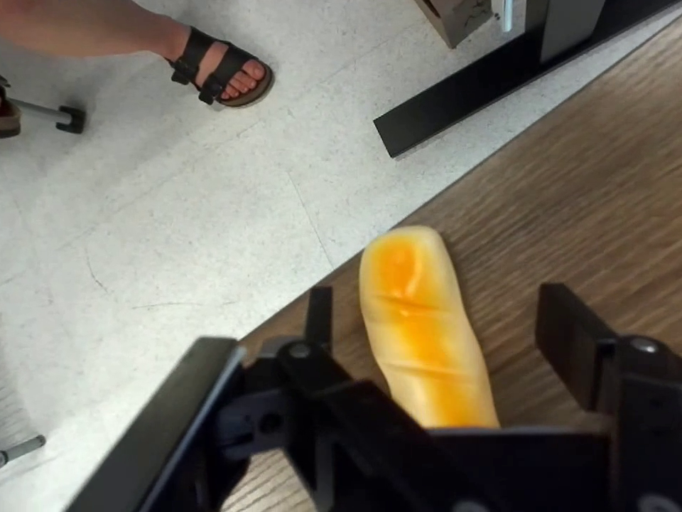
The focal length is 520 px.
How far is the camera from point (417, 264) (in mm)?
182

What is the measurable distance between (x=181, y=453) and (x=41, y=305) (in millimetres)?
1223

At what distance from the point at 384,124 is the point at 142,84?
20.57 inches

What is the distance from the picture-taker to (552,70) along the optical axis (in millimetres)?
784

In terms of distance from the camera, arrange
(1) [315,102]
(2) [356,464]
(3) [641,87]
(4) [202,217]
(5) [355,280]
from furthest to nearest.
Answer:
1. (4) [202,217]
2. (1) [315,102]
3. (5) [355,280]
4. (3) [641,87]
5. (2) [356,464]

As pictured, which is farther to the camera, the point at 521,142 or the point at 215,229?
the point at 215,229

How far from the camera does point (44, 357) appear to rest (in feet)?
3.734

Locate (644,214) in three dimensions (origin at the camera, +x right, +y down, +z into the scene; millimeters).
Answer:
(98, -13, 165)

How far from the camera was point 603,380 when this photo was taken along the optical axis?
0.129 meters

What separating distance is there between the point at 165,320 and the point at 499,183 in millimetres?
958

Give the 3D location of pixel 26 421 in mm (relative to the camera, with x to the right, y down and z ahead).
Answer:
(-684, 360, 1156)

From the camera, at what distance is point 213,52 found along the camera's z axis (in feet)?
3.004

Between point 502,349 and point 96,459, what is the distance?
3.761 ft

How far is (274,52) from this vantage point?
3.138 feet

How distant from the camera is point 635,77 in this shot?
0.545 ft

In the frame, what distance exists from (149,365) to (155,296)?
0.139 metres

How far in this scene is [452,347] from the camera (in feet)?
0.584

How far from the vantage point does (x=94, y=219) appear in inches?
43.22

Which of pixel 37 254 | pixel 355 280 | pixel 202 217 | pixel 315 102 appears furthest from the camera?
pixel 37 254

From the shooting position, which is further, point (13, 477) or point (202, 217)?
point (13, 477)

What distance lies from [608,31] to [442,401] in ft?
2.517

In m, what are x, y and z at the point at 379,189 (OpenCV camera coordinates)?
(0.065, -0.114, 0.892)

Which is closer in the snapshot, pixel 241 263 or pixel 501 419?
pixel 501 419
